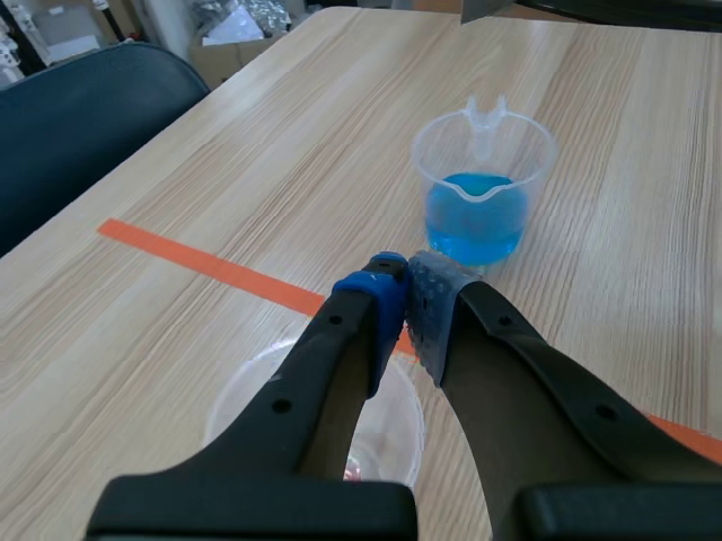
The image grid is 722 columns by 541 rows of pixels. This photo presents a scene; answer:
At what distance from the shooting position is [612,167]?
39.9 cm

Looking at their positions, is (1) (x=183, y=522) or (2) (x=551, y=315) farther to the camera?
(2) (x=551, y=315)

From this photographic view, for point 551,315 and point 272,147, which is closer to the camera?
point 551,315

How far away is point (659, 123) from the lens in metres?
0.432

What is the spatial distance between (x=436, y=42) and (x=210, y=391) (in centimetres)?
54.4

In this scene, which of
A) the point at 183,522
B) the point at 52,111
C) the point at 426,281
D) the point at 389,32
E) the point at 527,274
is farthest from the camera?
the point at 389,32

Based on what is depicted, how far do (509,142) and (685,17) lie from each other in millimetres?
503

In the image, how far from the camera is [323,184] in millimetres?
431

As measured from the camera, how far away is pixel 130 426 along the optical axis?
0.291m

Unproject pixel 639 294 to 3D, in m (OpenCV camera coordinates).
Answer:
(0.193, 0.011, 0.310)

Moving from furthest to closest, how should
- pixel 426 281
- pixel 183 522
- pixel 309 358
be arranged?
pixel 426 281, pixel 309 358, pixel 183 522

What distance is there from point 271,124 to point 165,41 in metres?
1.839

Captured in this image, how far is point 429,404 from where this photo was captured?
27.8cm

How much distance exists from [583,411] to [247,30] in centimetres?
231.5

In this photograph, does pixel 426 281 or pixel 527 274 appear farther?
pixel 527 274

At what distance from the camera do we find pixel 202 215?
1.381ft

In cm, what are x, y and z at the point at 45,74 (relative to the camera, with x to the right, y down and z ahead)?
(-34.9, -22.3, 48.0)

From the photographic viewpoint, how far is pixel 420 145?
31.2 cm

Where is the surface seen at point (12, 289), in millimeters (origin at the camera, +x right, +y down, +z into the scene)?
(-310, 9, 387)

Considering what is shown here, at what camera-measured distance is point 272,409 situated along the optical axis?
6.7 centimetres

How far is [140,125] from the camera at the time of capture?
1.766 feet

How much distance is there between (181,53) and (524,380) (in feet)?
7.735

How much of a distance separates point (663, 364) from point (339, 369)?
0.279 m
